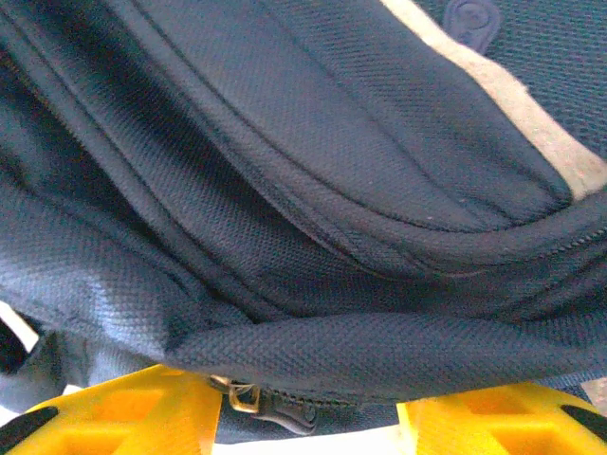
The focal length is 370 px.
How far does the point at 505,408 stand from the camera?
69 mm

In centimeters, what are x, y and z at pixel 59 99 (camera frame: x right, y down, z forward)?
(-4.8, -2.5, 7.2)

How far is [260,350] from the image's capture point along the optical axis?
61 mm

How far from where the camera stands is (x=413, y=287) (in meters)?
0.08

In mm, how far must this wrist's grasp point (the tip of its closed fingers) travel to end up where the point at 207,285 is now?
36

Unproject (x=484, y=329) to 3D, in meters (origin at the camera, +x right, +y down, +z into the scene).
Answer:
(0.030, 0.017, 0.062)

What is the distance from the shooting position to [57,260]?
6.2 centimetres

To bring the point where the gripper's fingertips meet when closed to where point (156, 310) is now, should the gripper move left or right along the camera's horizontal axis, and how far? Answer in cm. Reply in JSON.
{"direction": "left", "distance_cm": 2.6}

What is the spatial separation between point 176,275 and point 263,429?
2.00 inches

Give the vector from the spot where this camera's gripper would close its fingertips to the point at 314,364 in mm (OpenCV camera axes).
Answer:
(1, -13, -34)

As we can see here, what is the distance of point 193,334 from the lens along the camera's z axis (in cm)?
6.4

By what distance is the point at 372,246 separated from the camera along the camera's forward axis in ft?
0.25

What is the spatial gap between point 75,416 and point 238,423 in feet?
0.14

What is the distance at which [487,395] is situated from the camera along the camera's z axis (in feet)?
0.23

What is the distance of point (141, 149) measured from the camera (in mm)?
75

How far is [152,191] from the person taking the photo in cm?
7.3

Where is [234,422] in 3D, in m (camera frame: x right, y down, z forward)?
(-0.018, 0.050, 0.094)

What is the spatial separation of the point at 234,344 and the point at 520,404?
0.169ft

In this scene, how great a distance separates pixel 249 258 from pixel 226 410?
1.71 inches

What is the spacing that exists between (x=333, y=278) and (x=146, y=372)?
4.5cm
